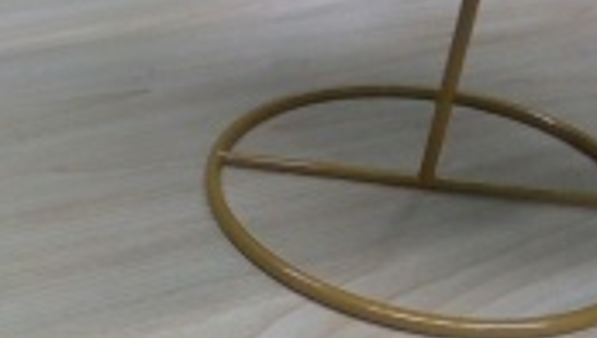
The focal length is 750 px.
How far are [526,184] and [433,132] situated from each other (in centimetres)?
4.5

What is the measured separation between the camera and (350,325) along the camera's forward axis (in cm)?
21.5

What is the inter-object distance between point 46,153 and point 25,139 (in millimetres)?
14

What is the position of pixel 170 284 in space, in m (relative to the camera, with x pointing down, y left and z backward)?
(0.035, 0.039, -0.223)

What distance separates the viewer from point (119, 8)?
42.1cm

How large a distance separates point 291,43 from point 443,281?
19.3 cm

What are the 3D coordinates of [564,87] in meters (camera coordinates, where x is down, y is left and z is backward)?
(-0.036, -0.120, -0.370)

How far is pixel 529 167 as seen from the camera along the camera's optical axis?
11.90 inches

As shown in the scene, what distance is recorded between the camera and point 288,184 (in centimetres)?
27.7

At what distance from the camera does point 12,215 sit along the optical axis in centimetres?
24.5

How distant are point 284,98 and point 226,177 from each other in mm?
64

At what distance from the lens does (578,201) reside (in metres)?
0.281

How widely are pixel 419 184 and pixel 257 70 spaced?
0.116 m

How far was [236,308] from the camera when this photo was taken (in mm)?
217

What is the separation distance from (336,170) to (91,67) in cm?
14.1

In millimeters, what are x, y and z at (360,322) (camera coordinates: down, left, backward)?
(45, -17, -217)

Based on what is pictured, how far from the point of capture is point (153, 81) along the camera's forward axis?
34.6cm

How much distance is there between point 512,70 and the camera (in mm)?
384
